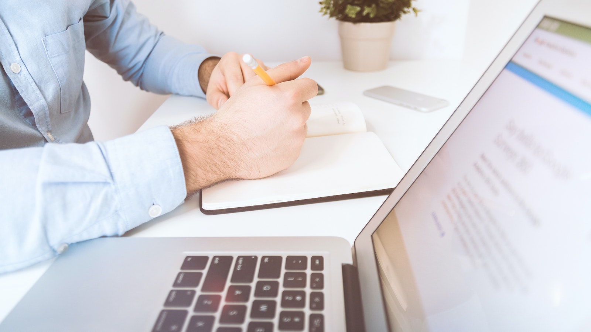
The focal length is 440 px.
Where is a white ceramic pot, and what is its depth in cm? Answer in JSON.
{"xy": [366, 45], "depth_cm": 77.9}
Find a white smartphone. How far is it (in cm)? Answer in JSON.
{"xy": [406, 98], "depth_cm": 64.8}
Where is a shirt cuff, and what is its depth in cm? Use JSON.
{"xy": [146, 174], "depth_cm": 38.1}
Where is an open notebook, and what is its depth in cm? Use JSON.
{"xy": [317, 168], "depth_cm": 44.1}
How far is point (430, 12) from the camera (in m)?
0.897
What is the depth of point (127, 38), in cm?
74.0
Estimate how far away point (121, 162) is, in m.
0.376
